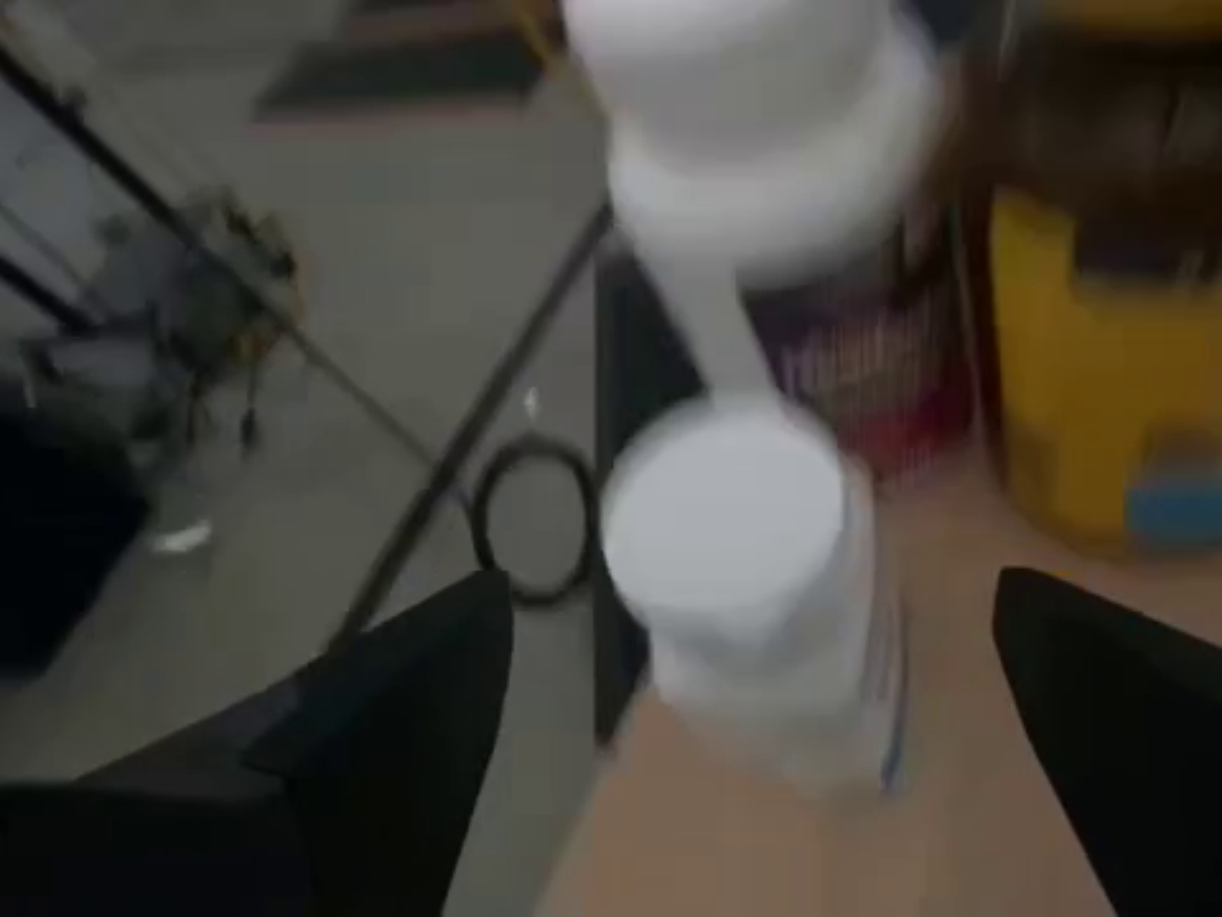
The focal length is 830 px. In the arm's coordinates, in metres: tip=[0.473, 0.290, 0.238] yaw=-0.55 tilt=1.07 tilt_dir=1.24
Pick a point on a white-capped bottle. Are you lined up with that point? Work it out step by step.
White-capped bottle: at (737, 574)
Where the gripper would land if lowered vertically: (782, 647)
Offset right in the picture ≈ -0.003 m
Offset up in the picture ≈ 0.007 m
Picture right, in the arm's axes = (cos(yaw), sin(yaw)) = (cos(-0.55), sin(-0.55)) = (0.853, -0.523)
Picture up, in the arm's axes = (-sin(yaw), cos(yaw)) = (0.523, 0.853)
Move = offset right · picture right + offset up · picture up = -0.003 · (0.853, -0.523) + 0.007 · (0.523, 0.853) = (0.001, 0.008) m
Target = tip + move = (0.473, 0.290) + (0.001, 0.008) = (0.474, 0.298) m
Distance to move = √(0.001² + 0.008²) = 0.008 m
Lined up (within 0.02 m)? 0.008 < 0.02, so yes
